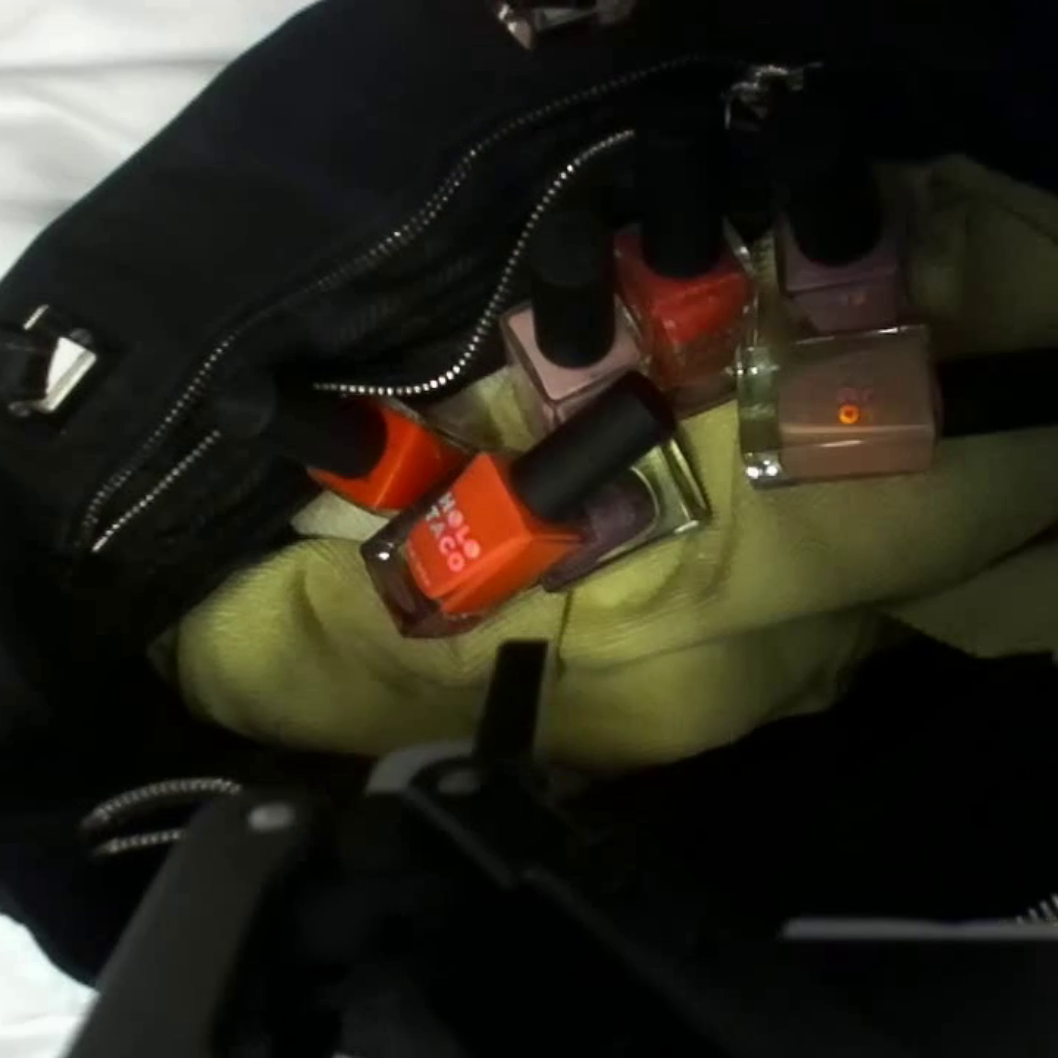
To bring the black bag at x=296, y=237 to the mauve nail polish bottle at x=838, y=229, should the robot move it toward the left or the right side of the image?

right

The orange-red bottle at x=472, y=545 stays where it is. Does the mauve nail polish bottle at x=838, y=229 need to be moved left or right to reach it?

left

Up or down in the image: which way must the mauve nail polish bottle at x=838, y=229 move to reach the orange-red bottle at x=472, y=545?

down

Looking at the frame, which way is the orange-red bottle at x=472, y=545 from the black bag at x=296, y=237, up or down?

down

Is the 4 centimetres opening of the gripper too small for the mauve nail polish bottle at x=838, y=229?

no

